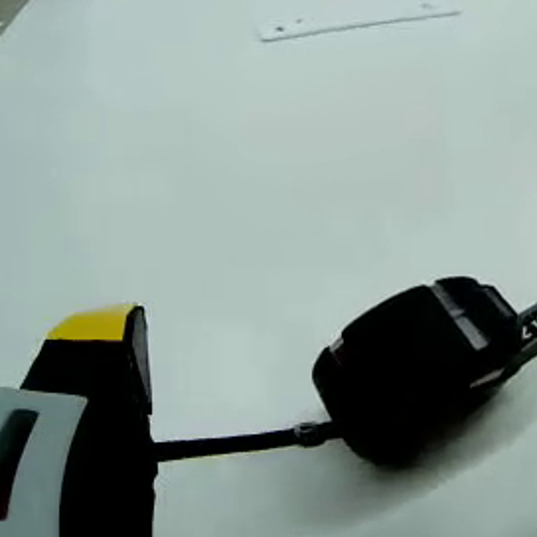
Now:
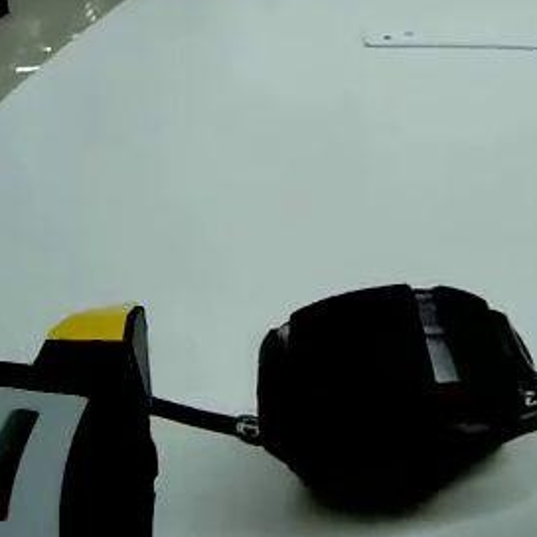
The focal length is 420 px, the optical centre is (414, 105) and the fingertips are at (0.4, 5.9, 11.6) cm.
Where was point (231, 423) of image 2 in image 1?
[289, 434]
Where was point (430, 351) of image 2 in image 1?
[461, 327]
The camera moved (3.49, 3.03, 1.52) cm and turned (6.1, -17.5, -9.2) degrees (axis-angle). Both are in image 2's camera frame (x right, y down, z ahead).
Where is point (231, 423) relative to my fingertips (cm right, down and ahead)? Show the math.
Same point in image 1: (289, 434)
Lens distortion: significant, but it mostly cancels in the depth
With the camera's turn undone = (289, 434) rotated by (-6.1, 17.5, 9.2) degrees = (360, 473)
Parallax in x = 360 - 231 = 129 px
Pixels from centre = 360 - 414 = -54 px
Depth = (focal length × move right - pixels from centre × move ahead) / parallax = (420 × 3.49 - (-54) × 1.52) / 129 = (1465.8 - (-82.08)) / 129 = 1547.88 / 129 = 12.0 cm
Right of the camera ≈ -7.3 cm
Down from the camera ≈ 12.7 cm
Offset = (right, down, depth) - fingertips = (-7.3, 12.7, 12.0) - (0.4, 5.9, 11.6) = (-7.7, 6.8, 0.4) cm
Is that point where the fingertips would close? no
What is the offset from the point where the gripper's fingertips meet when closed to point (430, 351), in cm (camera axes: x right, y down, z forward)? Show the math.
Same point in image 1: (461, 327)
Lens distortion: significant, but it mostly cancels in the depth
With the camera's turn undone = (461, 327) rotated by (-6.1, 17.5, 9.2) degrees = (561, 425)
Parallax in x = 561 - 430 = 131 px
Pixels from centre = 561 - 414 = 147 px
Depth = (focal length × move right - pixels from centre × move ahead) / parallax = (420 × 3.49 - 147 × 1.52) / 131 = (1465.8 - 223.44) / 131 = 1242.36 / 131 = 9.5 cm
Right of the camera ≈ 0.4 cm
Down from the camera ≈ 6.4 cm
Offset = (right, down, depth) - fingertips = (0.4, 6.4, 9.5) - (0.4, 5.9, 11.6) = (0.0, 0.5, -2.1) cm
Is that point where the fingertips would close? yes
